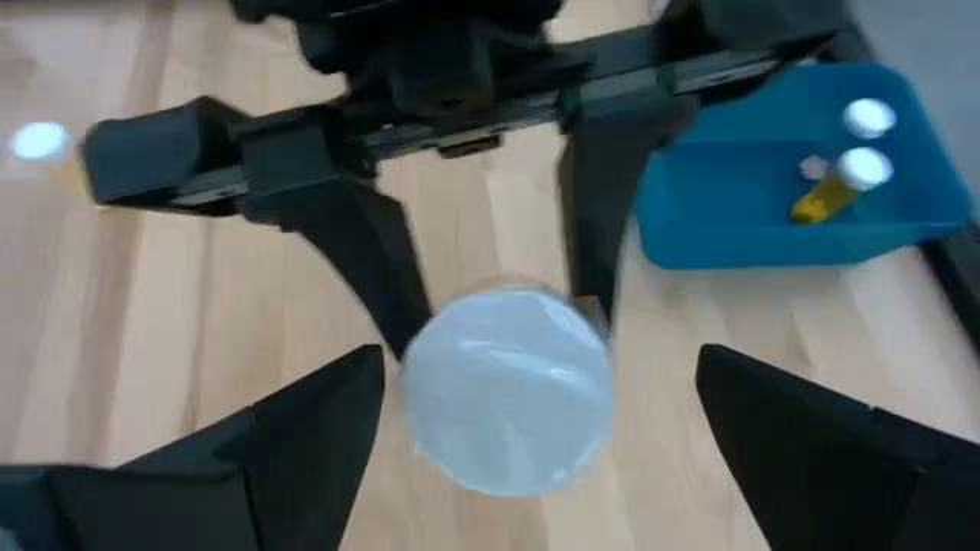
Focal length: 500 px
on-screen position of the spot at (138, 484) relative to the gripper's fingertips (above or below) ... below
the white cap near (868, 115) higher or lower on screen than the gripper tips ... higher
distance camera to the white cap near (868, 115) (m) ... 0.315
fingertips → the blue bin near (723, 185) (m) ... 0.315
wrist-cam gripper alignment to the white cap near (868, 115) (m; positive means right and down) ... [0.231, -0.043]
